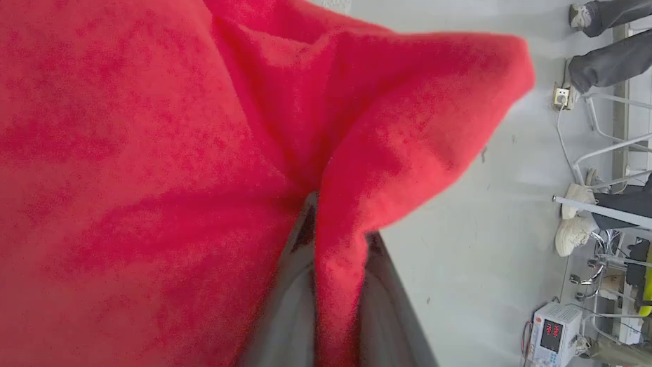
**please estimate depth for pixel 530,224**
Looks like 1.49 m.

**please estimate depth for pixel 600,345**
Looks like 2.29 m.

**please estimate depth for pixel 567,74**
Looks like 1.53 m.

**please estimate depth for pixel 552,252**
Looks like 1.78 m.

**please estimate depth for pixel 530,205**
Looks like 1.46 m.

